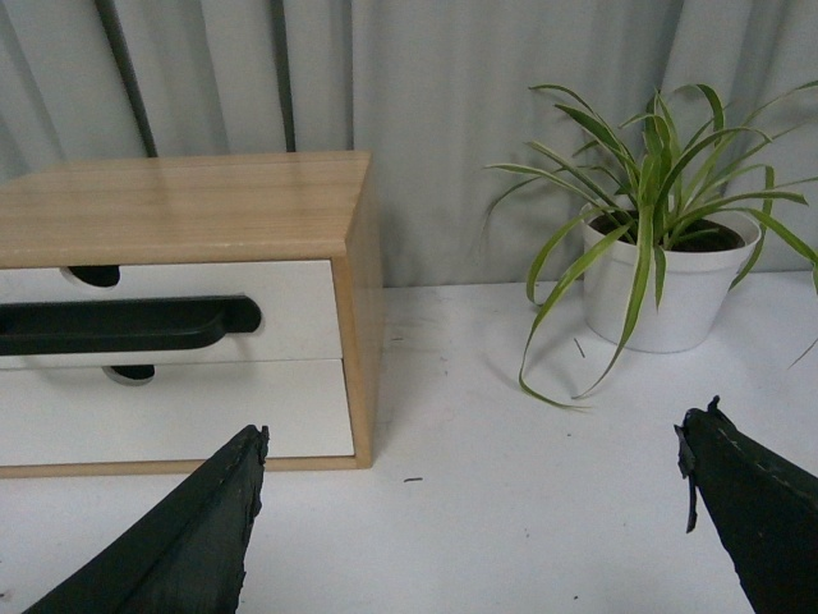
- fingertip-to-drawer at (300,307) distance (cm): 26
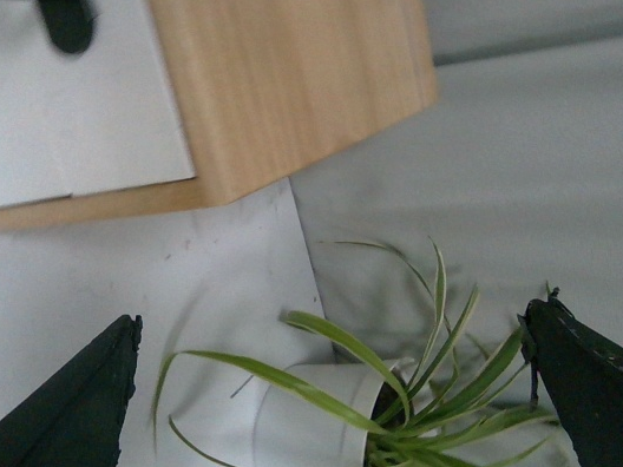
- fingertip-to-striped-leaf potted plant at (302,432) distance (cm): 38
